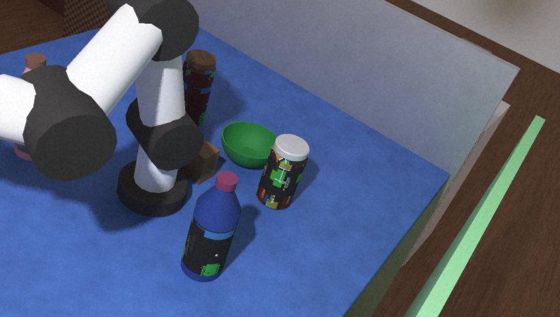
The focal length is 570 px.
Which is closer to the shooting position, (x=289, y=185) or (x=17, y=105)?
(x=17, y=105)

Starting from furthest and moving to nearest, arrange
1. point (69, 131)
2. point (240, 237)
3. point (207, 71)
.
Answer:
point (207, 71), point (240, 237), point (69, 131)

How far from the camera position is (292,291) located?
0.896 metres

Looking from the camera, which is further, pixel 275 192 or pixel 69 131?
pixel 275 192

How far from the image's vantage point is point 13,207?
0.872 m

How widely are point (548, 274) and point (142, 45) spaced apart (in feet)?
8.068

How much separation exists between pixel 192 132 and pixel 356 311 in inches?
37.61

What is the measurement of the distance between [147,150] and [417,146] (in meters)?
0.693

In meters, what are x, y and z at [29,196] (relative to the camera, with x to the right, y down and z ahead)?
(-0.394, 0.060, 0.898)

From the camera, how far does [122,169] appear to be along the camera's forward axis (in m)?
0.955

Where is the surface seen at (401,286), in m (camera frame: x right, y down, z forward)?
(0.484, 0.510, 2.282)

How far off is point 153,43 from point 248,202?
40.6 centimetres

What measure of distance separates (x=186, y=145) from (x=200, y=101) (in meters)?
0.257

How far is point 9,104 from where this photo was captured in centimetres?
58.5

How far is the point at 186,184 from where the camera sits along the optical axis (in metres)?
0.969

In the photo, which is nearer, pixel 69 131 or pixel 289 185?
pixel 69 131

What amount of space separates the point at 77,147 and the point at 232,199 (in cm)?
24.9

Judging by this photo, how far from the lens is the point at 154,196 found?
0.925 meters

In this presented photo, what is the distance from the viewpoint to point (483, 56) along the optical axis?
45.71 inches

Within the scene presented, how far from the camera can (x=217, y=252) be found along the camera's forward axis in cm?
82.5

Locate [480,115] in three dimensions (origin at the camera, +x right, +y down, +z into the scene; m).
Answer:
(0.424, -0.091, 1.212)

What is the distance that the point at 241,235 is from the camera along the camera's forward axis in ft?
3.150

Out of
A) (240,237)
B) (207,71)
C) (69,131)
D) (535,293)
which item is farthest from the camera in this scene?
(535,293)
